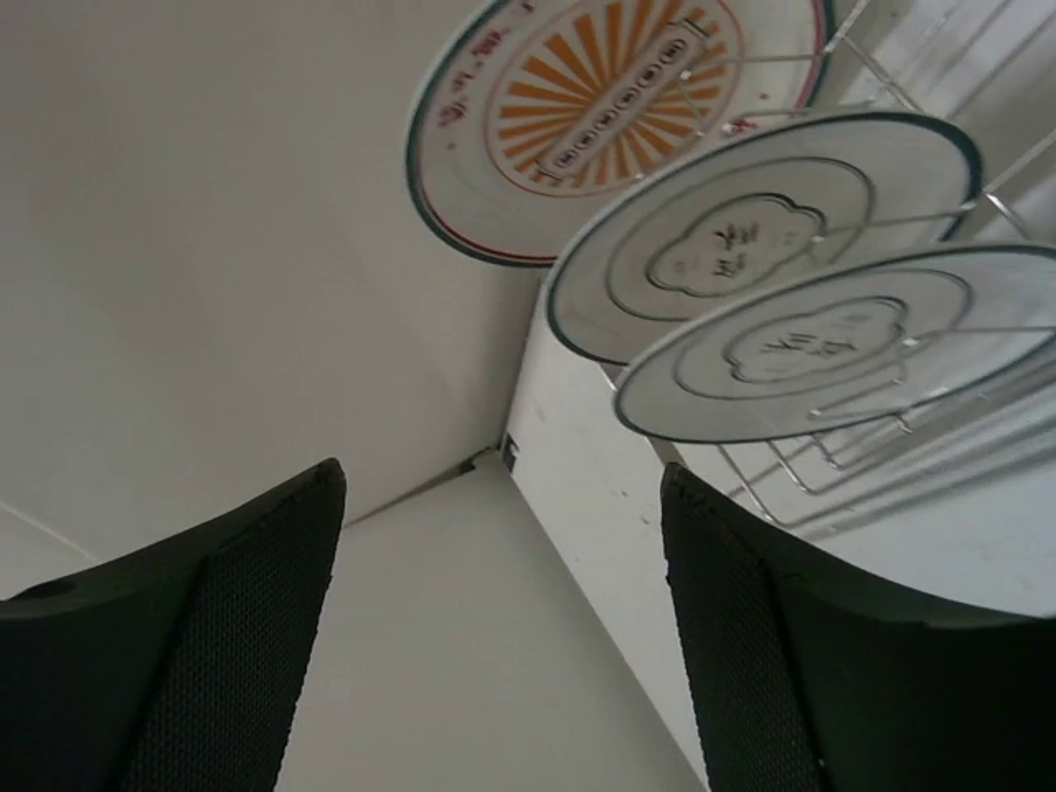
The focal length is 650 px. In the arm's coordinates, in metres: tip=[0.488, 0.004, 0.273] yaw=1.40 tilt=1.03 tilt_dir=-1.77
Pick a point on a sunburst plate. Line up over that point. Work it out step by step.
Sunburst plate: pixel (619, 116)
Going straight down, the gripper lands at: (973, 250)
Offset right in the image ~ -0.160 m
Offset up in the image ~ -0.018 m, ignoring height (the point only appears above the landing spot because of the viewpoint)
Image right, in the arm's axes = (cos(yaw), sin(yaw)) = (cos(1.40), sin(1.40)) = (0.170, 0.985)
Image up, in the arm's axes = (-sin(yaw), cos(yaw)) = (-0.985, 0.170)
Move = offset right * image right + offset up * image up = -0.160 * (0.170, 0.985) + (-0.018) * (-0.985, 0.170) = (-0.009, -0.161) m
New position = tip + move = (0.488, 0.004) + (-0.009, -0.161) = (0.479, -0.157) m
Length of the move = sqrt((-0.009)**2 + (-0.161)**2) = 0.161 m
Lined up before the move (within 0.02 m)? 0.161 >= 0.02, so no
